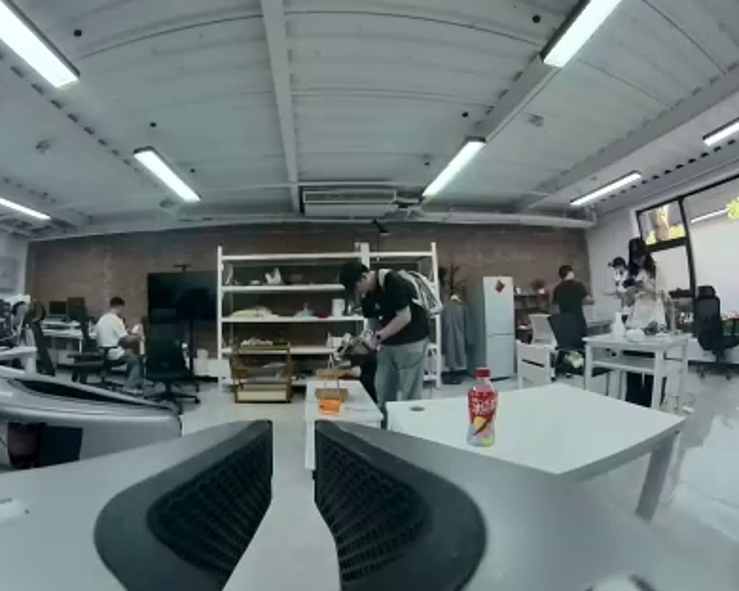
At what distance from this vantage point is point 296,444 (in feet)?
7.205

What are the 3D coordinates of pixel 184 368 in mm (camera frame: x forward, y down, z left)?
(2882, 905, 2122)

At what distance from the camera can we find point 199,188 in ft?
10.994

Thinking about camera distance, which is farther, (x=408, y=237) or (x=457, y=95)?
(x=408, y=237)

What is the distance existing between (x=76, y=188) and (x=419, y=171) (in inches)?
189.54

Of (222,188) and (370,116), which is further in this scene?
(222,188)

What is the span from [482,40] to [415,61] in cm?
50.2

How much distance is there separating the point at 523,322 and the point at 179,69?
557.9cm

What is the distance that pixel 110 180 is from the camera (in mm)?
2602

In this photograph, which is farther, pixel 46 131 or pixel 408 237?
pixel 408 237

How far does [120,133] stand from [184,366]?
2.738m

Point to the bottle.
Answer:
(482, 408)

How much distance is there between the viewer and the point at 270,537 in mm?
1125

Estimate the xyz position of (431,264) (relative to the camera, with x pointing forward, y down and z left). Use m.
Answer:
(4.360, -0.456, -0.921)

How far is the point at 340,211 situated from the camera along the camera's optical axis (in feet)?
13.650

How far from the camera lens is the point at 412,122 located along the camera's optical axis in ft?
8.531

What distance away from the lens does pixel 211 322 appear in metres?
3.818

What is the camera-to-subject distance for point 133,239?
12.142 feet
